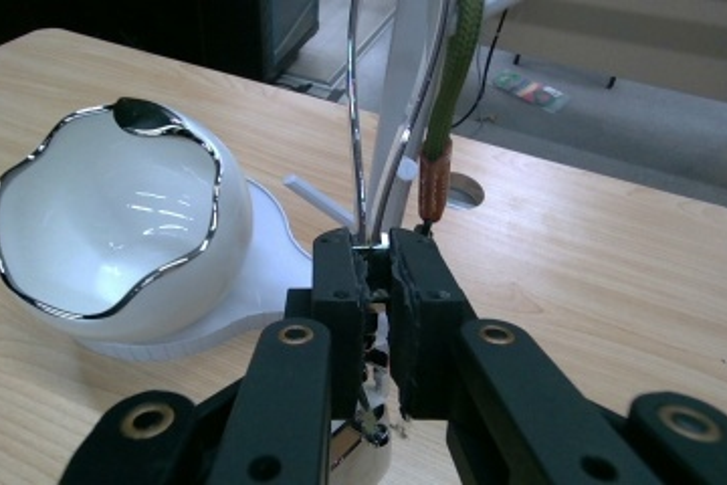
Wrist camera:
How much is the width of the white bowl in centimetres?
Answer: 11.9cm.
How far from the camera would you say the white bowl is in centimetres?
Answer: 28.2cm.
